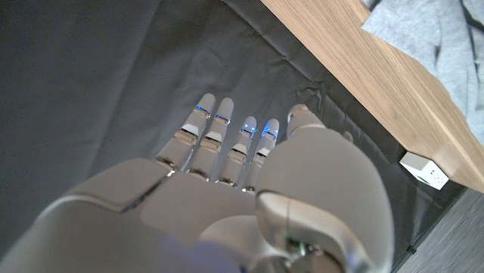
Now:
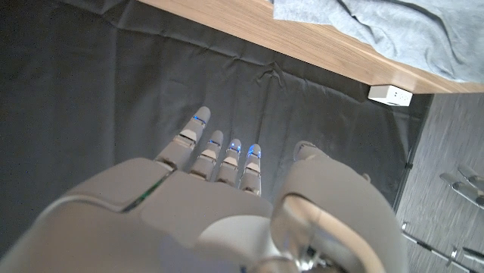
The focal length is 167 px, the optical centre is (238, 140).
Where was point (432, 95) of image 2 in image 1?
[465, 189]
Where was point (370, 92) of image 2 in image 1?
[404, 158]
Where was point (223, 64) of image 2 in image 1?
[269, 59]
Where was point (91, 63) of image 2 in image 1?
out of view
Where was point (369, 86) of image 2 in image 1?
[405, 151]
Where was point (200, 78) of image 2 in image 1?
[240, 62]
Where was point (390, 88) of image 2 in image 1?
[429, 163]
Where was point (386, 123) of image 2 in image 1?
[406, 196]
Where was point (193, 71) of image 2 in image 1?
[235, 51]
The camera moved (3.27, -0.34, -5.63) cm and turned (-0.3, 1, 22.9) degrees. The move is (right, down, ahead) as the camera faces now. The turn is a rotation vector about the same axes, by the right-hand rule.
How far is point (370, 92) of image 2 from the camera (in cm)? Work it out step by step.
In image 1: (404, 158)
Lens distortion: small
With the camera's turn undone = (404, 158) rotated by (0.3, -1, -22.9) degrees = (392, 92)
Shift in x = 392 - 370 = 22 px
Pixels from centre = 392 - 238 = 154 px
Depth = (focal length * move right - pixels from centre * move ahead) / shift = (167 * 3.27 - 154 * (-5.63)) / 22 = (546.09 - (-867.02)) / 22 = 1413.11 / 22 = 64.2 cm
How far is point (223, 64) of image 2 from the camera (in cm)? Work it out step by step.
In image 1: (269, 59)
Lens distortion: small, but non-square pixels can throw off triangulation
Estimated depth ≈ 44.5 cm
